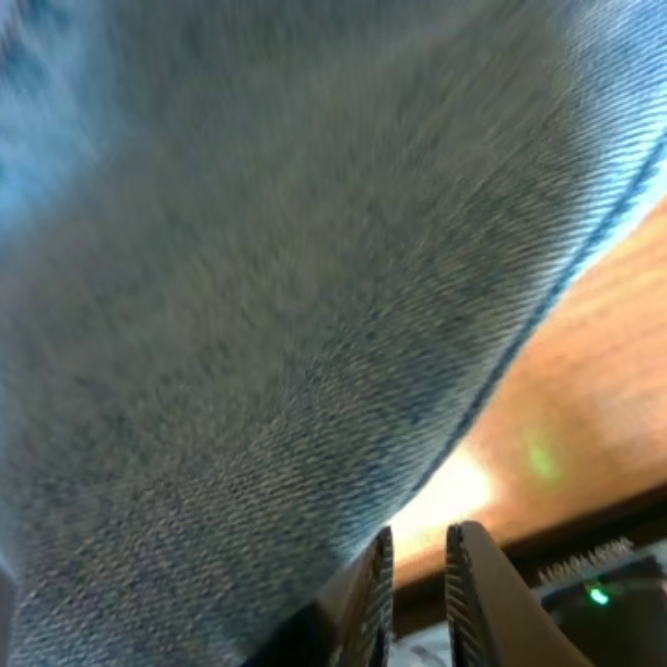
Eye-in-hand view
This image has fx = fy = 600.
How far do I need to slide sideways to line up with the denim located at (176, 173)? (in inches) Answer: left by 2.1
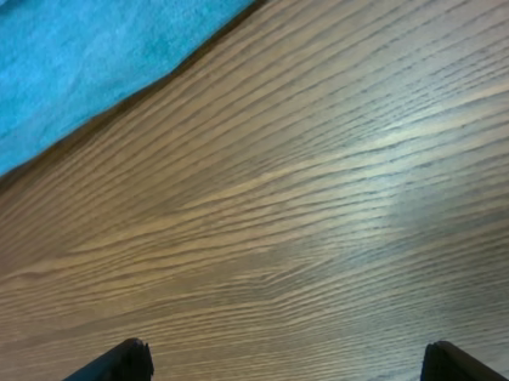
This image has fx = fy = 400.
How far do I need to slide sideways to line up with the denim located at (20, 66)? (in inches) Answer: left by 10.1
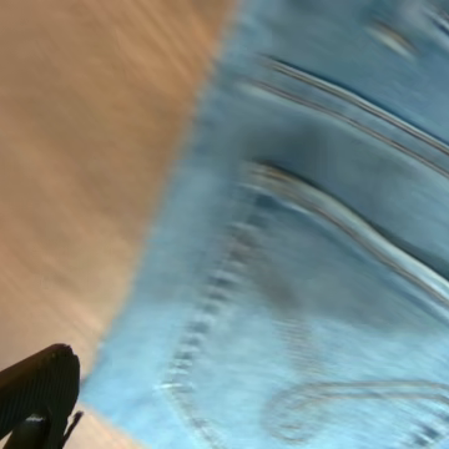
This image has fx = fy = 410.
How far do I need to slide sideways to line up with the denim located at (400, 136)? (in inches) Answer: right by 2.2
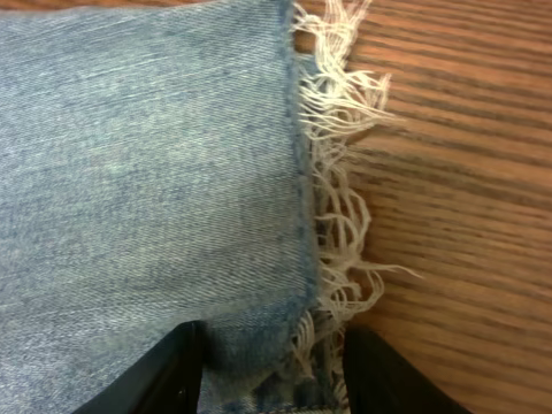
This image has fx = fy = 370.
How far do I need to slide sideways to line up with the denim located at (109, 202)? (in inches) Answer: left by 1.8
